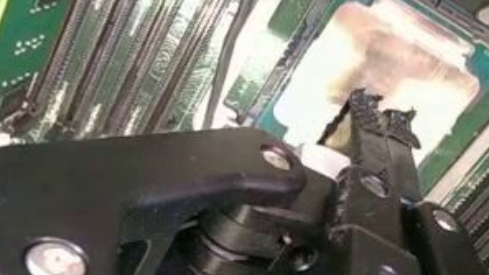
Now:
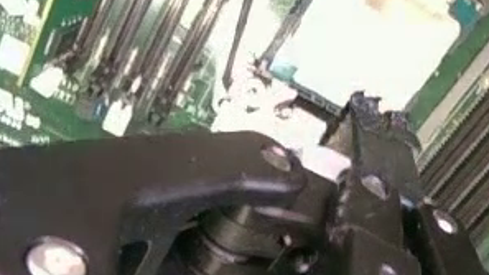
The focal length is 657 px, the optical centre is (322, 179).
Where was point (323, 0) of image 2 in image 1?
[318, 52]
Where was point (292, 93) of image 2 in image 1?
hidden
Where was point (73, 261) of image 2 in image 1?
on the gripper
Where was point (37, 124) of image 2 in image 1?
out of view
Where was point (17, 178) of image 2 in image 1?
on the gripper
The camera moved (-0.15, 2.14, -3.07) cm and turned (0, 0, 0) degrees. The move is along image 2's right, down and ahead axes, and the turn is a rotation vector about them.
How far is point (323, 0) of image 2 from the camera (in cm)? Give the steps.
Match in image 1: (318, 52)
Lens distortion: small
With the camera's turn undone = (318, 52) rotated by (0, 0, 0) degrees = (318, 52)
Shift in y = 52 - 0 = 52 px
Pixels from centre = 52 - 179 = -127 px
Depth = (focal length · move down - pixels from centre · move ahead) / shift = (657 · 2.14 - (-127) · (-3.07)) / 52 = (1405.98 - 389.89) / 52 = 1016.09 / 52 = 19.5 cm
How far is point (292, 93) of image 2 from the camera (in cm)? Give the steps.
Match in image 1: hidden, so can't triangulate
Depth by eye ≈ 21.6 cm
